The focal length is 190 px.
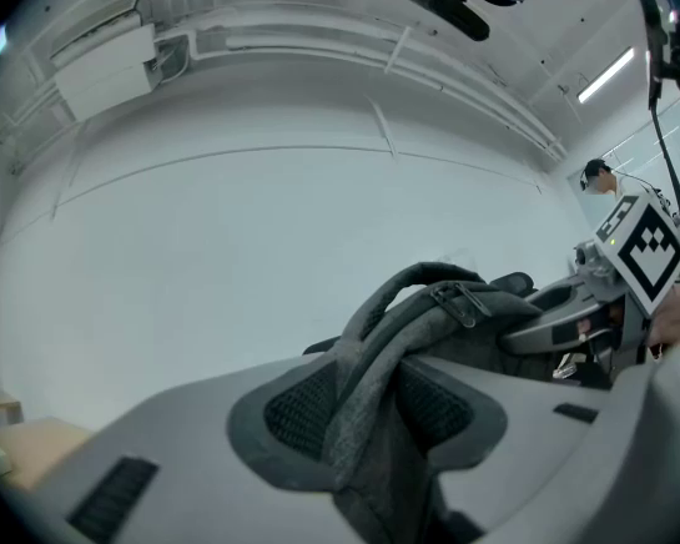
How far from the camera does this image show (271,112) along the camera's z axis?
922 mm

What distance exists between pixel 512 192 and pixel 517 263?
32.17 inches

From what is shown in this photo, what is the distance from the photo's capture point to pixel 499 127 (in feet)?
5.481

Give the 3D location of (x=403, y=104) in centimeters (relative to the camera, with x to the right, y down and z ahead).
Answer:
(51.9, -148.4, 124.5)

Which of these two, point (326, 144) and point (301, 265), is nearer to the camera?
point (301, 265)

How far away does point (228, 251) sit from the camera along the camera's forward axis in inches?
27.01

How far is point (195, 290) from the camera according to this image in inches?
24.58

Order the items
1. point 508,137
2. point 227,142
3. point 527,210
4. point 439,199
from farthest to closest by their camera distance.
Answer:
point 508,137, point 527,210, point 439,199, point 227,142

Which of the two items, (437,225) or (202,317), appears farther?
(437,225)

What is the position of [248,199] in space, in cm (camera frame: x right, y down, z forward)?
(-39.9, -31.0, 75.5)

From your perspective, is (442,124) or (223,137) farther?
(442,124)

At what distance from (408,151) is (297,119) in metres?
0.734

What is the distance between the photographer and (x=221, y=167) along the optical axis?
0.767 m

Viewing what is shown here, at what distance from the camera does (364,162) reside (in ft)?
3.074

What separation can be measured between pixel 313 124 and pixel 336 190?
1.740 feet

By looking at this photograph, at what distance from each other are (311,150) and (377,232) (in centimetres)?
57.1

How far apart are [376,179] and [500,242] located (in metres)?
0.982

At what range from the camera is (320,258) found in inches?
29.57

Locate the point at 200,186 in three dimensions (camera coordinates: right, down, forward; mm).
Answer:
(-646, -377, 723)

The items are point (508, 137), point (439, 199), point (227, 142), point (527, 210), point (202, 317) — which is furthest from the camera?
point (508, 137)

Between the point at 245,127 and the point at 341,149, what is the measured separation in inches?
22.31

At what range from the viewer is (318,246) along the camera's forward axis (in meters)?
0.763

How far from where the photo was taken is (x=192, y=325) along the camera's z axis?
59.2cm
